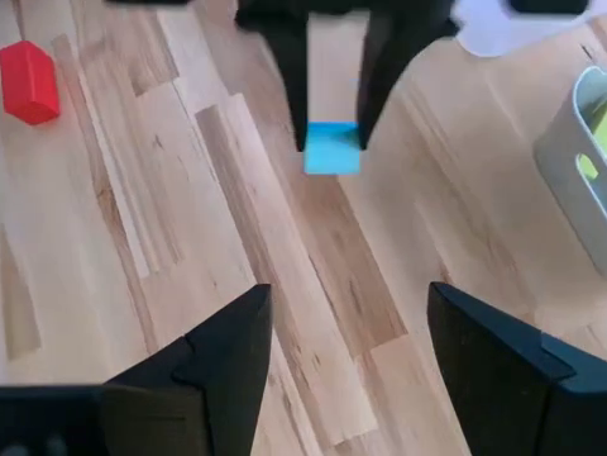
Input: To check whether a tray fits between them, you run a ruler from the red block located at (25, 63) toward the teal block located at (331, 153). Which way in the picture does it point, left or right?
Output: Right.
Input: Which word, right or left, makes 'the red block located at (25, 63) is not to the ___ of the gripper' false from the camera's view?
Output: Left.
